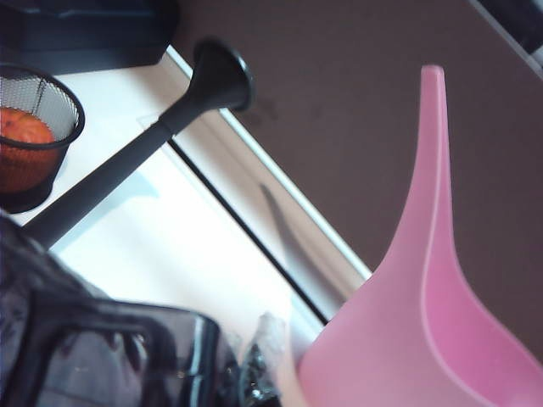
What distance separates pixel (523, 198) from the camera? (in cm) 45.2 cm.
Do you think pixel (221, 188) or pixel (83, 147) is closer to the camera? Pixel (83, 147).
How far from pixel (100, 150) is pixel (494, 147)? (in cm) 46.1 cm.
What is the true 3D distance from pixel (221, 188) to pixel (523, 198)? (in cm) 37.7 cm.
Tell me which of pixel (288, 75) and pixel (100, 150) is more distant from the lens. Pixel (288, 75).
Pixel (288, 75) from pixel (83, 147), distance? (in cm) 28.1 cm.
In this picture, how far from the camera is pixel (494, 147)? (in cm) 45.1 cm.
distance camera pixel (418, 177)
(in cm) 32.9 cm.
